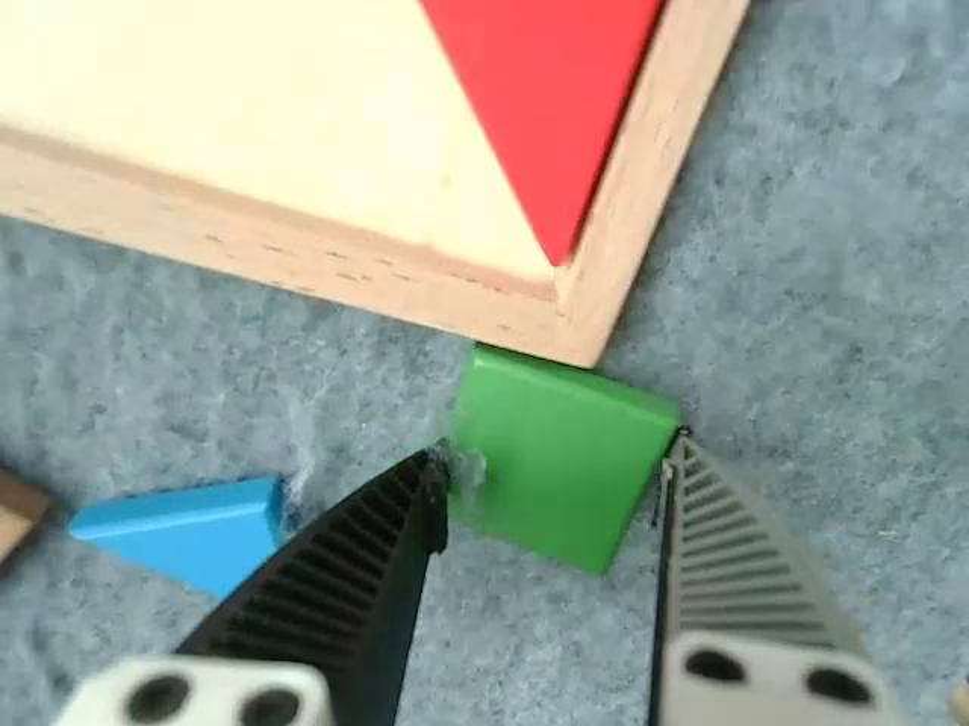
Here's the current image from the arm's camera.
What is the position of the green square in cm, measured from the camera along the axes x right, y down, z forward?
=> (1.5, 1.3, 11.7)
